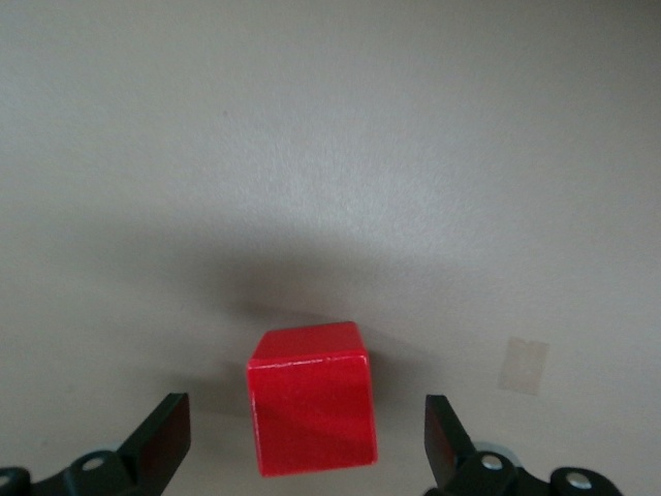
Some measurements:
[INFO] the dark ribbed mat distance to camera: Not in view
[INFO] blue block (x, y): Blue block not visible
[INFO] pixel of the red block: (310, 398)
